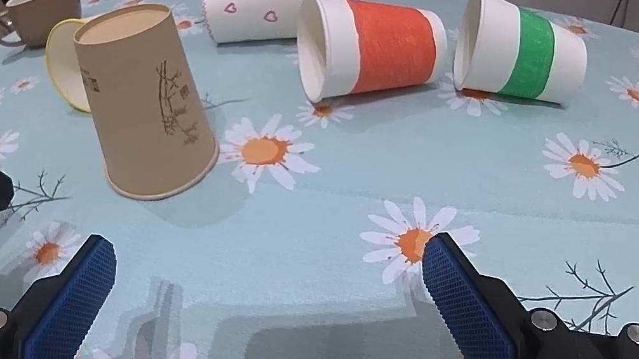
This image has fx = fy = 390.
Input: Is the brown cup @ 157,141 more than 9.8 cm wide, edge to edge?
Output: Nope.
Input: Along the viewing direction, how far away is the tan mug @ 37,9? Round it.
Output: 40 cm.
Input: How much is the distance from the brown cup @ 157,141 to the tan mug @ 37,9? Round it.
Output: 34 cm.
